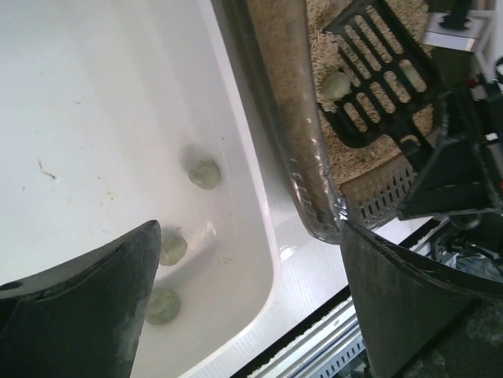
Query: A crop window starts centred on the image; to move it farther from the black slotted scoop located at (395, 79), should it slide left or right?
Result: left
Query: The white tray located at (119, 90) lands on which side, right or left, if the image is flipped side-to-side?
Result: right
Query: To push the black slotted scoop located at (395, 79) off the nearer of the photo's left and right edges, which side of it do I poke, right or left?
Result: left
